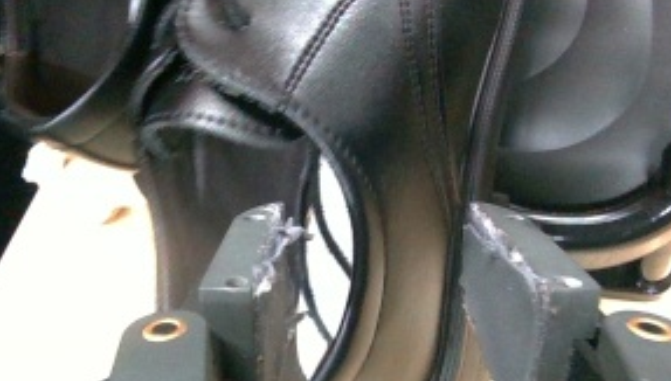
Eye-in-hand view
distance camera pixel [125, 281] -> About 38.9 cm.
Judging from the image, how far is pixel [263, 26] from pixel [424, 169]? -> Roughly 5.5 cm.
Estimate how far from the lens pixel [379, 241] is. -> That's 12.7 cm.
